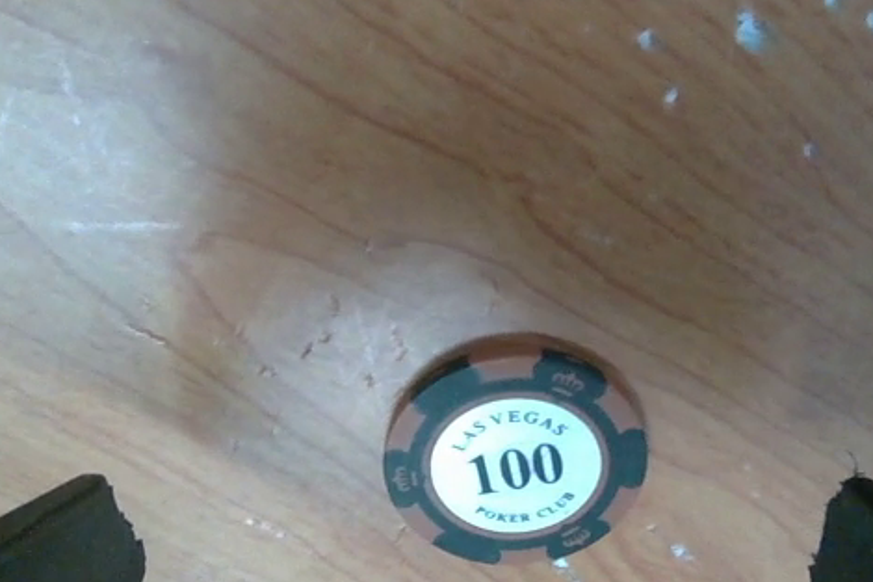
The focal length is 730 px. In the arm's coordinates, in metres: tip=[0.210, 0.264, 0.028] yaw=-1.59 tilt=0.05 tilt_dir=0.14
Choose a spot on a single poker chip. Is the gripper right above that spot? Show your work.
Single poker chip: pixel (513, 445)
Going straight down, the gripper lands at: (473, 449)
Gap right in the image ≈ 0.006 m
Gap up in the image ≈ 0.000 m
Image right, in the arm's axes = (cos(yaw), sin(yaw)) = (cos(-1.59), sin(-1.59)) = (-0.019, -1.000)
Image up, in the arm's axes = (-sin(yaw), cos(yaw)) = (1.000, -0.019)
Move = gap right * image right + gap up * image up = 0.006 * (-0.019, -1.000) + 0.000 * (1.000, -0.019) = (0.000, -0.006) m
Target = tip + move = (0.210, 0.264) + (0.000, -0.006) = (0.210, 0.258) m
Distance to move = sqrt(0.000^2 + (-0.006)^2) = 0.006 m
Lined up (within 0.02 m)? 0.006 < 0.02, so yes
